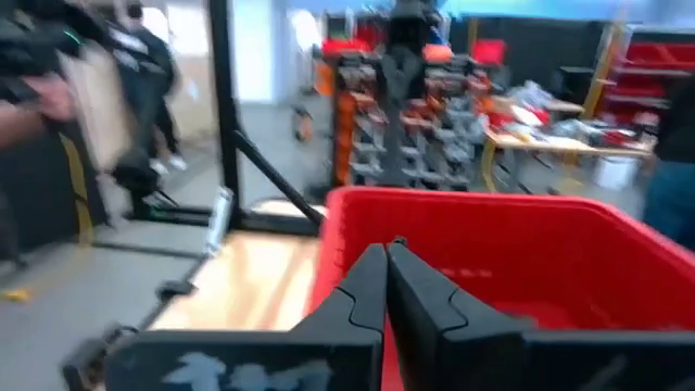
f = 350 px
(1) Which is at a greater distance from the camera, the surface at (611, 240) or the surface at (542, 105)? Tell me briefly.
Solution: The surface at (542, 105) is the more distant one.
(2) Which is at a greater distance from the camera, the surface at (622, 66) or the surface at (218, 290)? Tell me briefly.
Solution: The surface at (622, 66) is the more distant one.
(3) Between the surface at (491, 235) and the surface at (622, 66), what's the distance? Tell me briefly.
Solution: That's roughly 422.5 cm.
